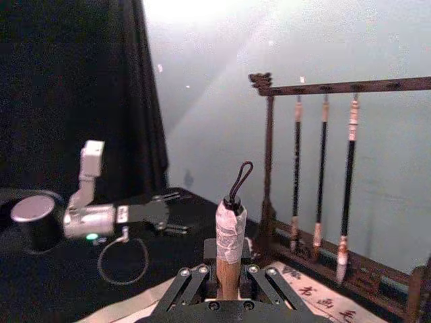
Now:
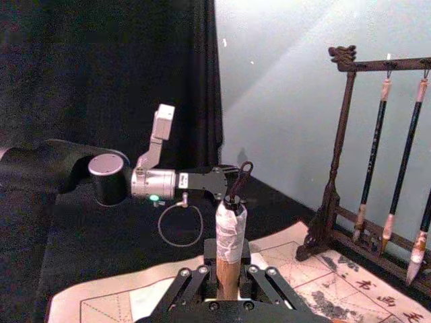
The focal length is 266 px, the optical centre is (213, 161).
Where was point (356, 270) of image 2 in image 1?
[299, 278]
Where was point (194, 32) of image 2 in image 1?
[129, 59]
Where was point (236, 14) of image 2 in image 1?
[168, 41]
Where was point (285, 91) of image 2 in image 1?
[220, 112]
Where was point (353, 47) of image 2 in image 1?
[269, 74]
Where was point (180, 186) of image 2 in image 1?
[119, 220]
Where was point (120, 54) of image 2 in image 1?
[49, 84]
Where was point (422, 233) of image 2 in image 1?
[343, 237]
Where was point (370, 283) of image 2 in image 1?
[311, 289]
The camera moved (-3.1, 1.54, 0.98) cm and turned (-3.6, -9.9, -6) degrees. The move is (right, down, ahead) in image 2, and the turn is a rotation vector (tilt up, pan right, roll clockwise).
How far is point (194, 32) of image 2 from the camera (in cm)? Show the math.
Same point in image 1: (129, 59)
Lens distortion: small
Without the rotation = (129, 59) rotated by (3.6, 9.9, 6) degrees = (187, 37)
Parallax in x = 187 - 194 = -7 px, too small to triangulate
Depth by eye: about 100.5 cm
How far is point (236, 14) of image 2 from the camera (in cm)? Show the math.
Same point in image 1: (168, 41)
Lens distortion: small
Without the rotation = (168, 41) rotated by (3.6, 9.9, 6) degrees = (228, 20)
Parallax in x = 228 - 236 = -8 px, too small to triangulate
Depth by eye: about 88.0 cm
